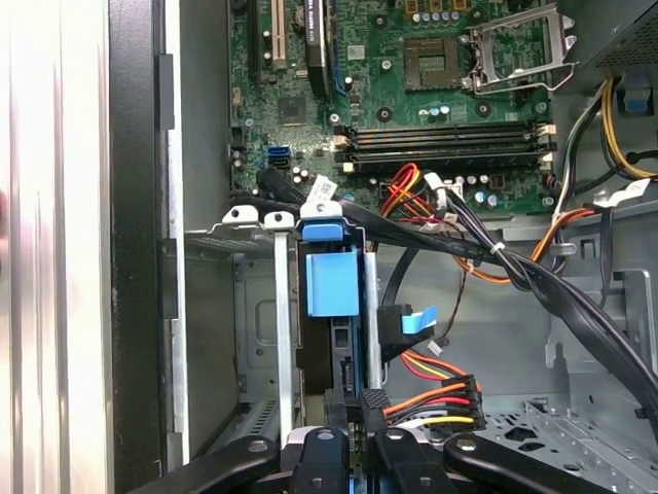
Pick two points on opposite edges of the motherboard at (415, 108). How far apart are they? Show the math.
Real size: about 24.3 cm
Endpoints: (231, 108), (549, 108)
Apparent size = 549 - 231 = 318 px
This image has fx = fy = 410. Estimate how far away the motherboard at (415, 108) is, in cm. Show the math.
Distance from the camera = focal length * real size / apparent size = 410 * 24.3 / 318 = 31.3 cm
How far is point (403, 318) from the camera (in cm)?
14.4
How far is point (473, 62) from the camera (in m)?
0.313
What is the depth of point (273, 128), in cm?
31.7
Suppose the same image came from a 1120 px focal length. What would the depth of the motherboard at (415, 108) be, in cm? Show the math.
Distance from the camera = focal length * real size / apparent size = 1120 * 24.3 / 318 = 85.6 cm
